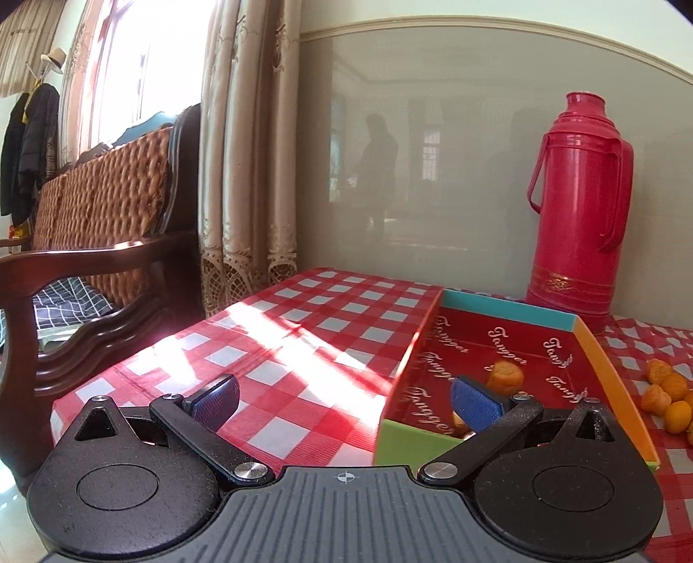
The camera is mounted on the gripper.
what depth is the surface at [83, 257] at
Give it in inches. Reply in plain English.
The surface at [83, 257] has a depth from the camera of 16.4 in.
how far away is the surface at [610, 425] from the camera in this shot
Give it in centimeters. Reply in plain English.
The distance between the lens and the surface at [610, 425] is 6.6 cm.
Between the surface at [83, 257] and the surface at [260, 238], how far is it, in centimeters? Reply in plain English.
Measured in 3D, the distance from the surface at [260, 238] to the surface at [83, 257] is 35.4 cm.
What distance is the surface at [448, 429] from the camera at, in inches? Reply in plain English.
From the viewpoint of this photo, the surface at [448, 429] is 8.4 in away.
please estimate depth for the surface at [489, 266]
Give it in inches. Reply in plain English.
Along the camera's viewing axis, the surface at [489, 266] is 21.7 in out.
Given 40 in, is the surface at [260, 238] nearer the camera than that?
Yes
